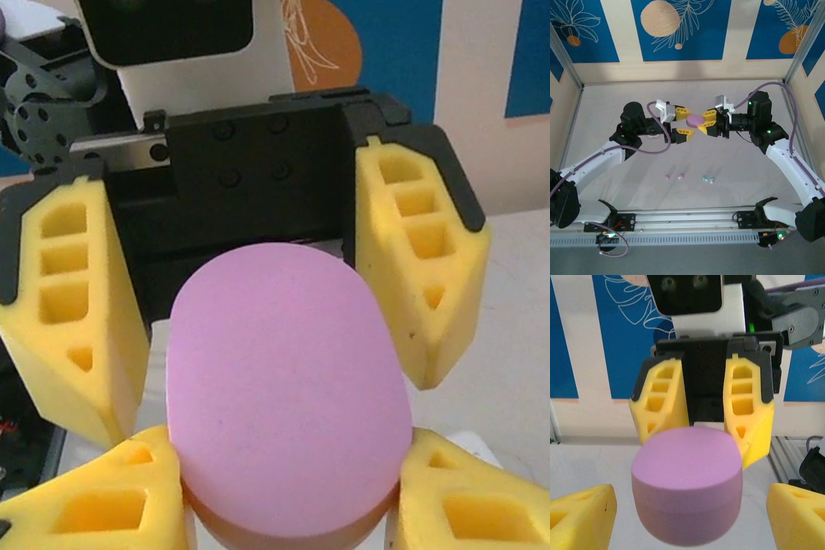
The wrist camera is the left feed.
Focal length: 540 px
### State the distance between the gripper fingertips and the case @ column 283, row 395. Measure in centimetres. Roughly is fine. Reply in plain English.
About 2 centimeters.

